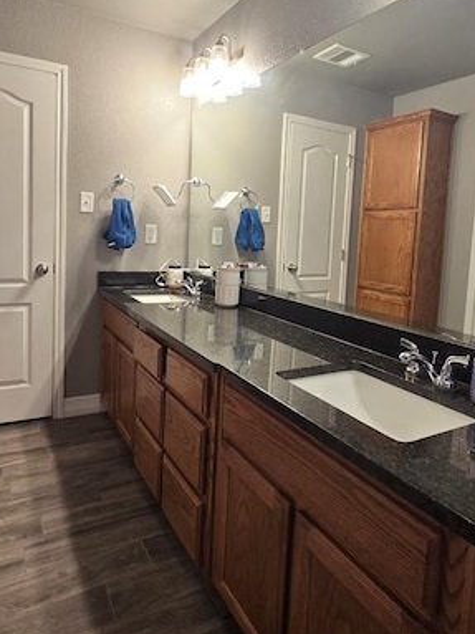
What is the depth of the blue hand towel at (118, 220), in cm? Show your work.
Edges: (120, 196), (119, 250)
Real span ≈ 32.9 cm
Apparent span = √((120 − 119)² + (250 − 196)²) = 54 px
Focal length ≈ 450 px
Depth = focal length × real span ÷ apparent span = 450 × 32.9 ÷ 54 = 274.2 cm
